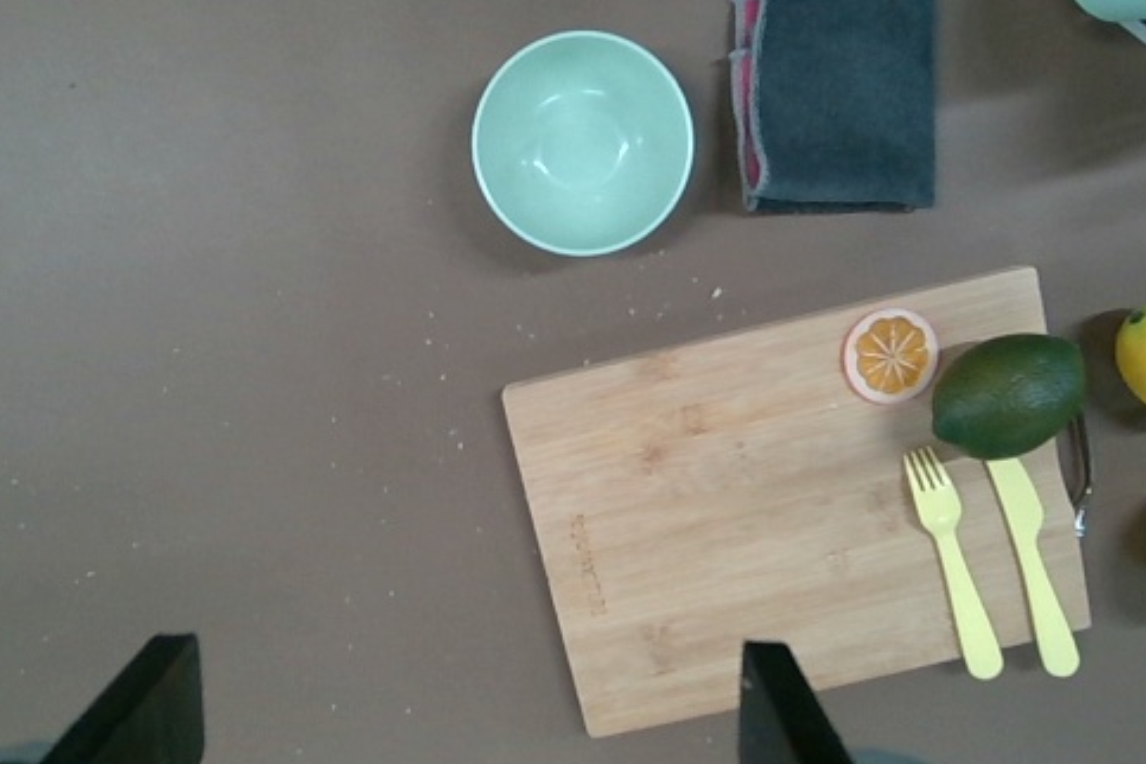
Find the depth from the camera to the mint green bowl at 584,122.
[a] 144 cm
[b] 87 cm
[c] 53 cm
c
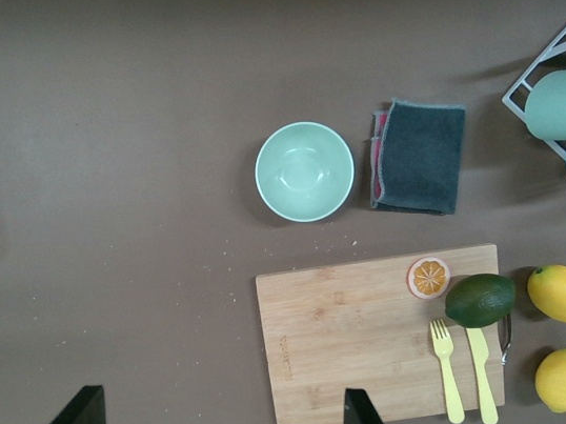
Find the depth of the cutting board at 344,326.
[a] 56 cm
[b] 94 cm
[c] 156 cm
a
